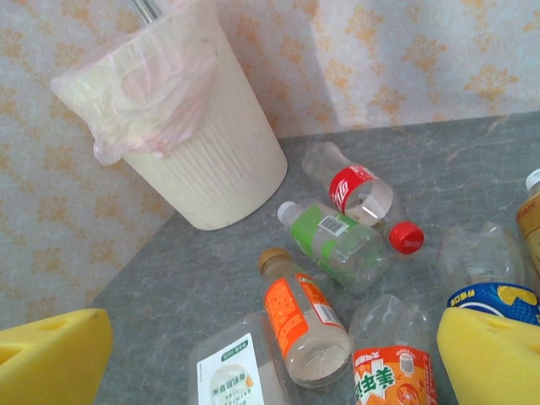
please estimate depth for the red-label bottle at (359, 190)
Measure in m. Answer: 0.364 m.
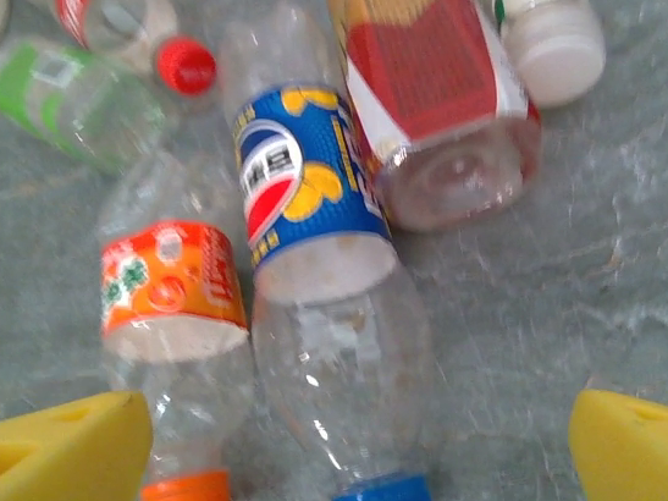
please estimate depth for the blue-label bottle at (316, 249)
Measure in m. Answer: 0.167 m.
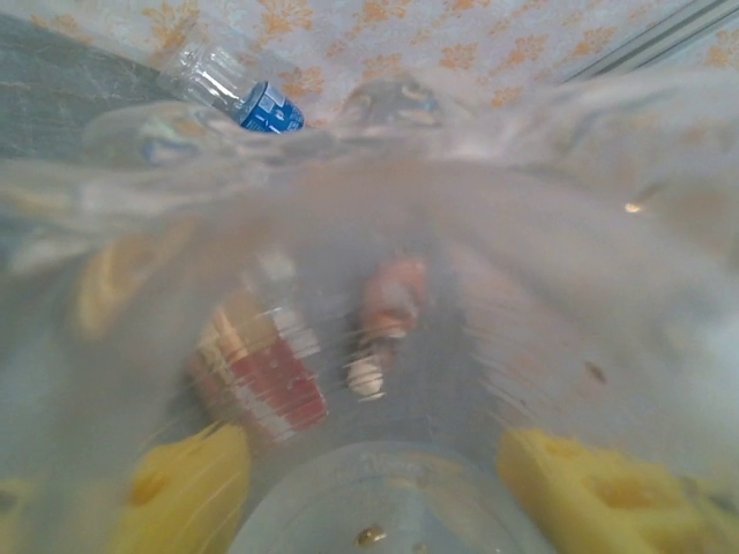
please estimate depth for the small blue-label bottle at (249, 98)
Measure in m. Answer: 0.396 m.
